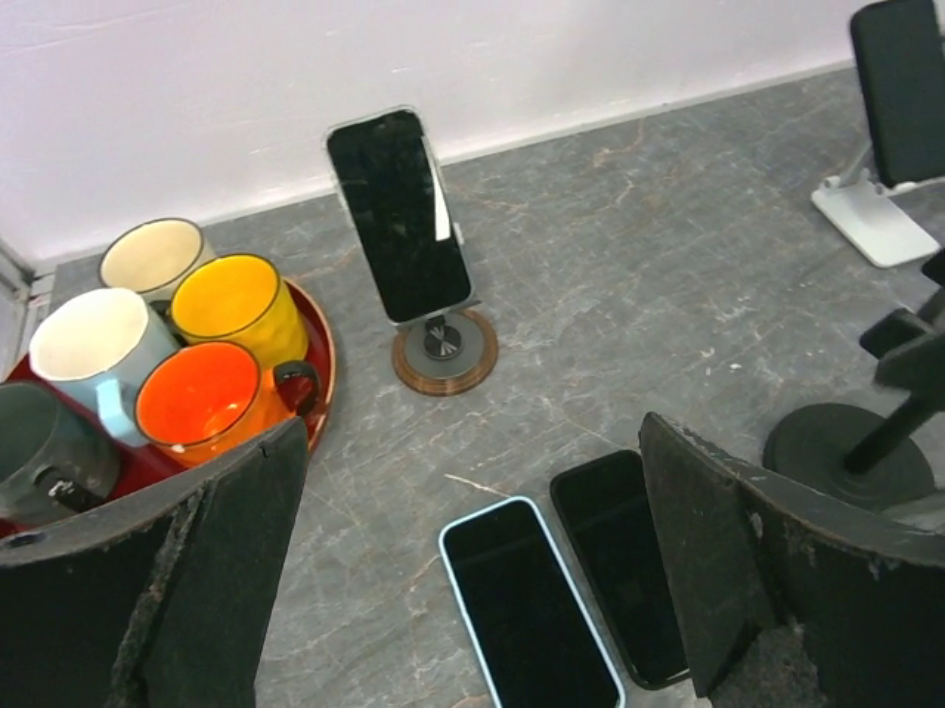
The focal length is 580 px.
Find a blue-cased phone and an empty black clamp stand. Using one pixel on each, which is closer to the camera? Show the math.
Blue-cased phone: pixel (529, 605), depth ≈ 37.8 cm
Empty black clamp stand: pixel (851, 444), depth ≈ 41.6 cm
Comparison: 37.8 < 41.6
Closer to the camera: blue-cased phone
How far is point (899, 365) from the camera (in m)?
0.222
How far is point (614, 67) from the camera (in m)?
0.667
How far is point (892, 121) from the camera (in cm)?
47.6
